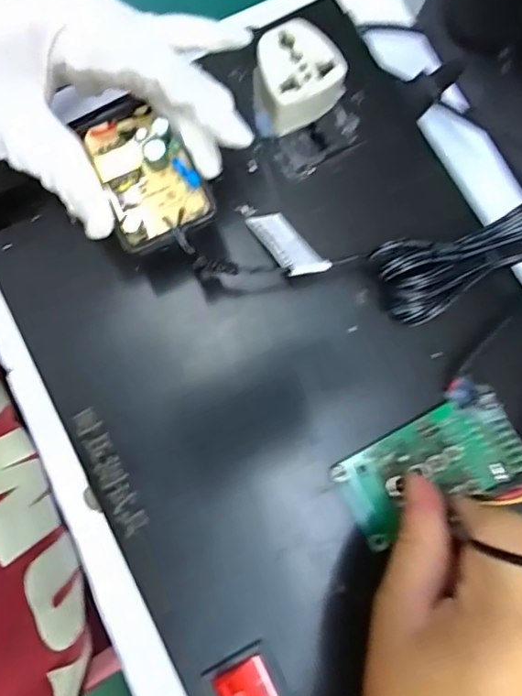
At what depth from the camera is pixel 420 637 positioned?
211 mm

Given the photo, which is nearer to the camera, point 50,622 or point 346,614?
point 50,622

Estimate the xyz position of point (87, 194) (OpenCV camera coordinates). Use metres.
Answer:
(-0.069, -0.062, 0.211)

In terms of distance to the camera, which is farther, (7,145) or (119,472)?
(119,472)

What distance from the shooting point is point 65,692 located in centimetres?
26.9

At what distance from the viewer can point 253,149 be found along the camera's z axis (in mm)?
274

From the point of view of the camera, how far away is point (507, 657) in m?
0.194

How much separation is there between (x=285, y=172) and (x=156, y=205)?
86 millimetres

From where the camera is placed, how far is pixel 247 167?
273 mm

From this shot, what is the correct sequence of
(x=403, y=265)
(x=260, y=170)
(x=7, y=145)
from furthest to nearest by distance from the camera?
1. (x=260, y=170)
2. (x=403, y=265)
3. (x=7, y=145)

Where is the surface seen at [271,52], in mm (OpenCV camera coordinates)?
(5, -137, 241)

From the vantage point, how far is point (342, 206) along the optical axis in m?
0.275

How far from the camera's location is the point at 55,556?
287mm

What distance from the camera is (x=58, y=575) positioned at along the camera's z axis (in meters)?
0.281

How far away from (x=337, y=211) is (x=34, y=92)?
0.150 metres

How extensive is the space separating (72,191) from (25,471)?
159 millimetres

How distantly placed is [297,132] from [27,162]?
0.132 meters

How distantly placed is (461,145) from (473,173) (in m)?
0.018

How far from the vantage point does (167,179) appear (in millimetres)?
219

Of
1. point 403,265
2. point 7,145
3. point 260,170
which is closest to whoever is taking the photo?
point 7,145

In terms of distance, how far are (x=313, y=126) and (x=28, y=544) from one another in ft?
0.810

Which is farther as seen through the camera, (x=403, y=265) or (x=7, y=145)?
(x=403, y=265)

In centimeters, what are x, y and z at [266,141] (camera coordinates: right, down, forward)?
(0.3, -10.6, 27.3)
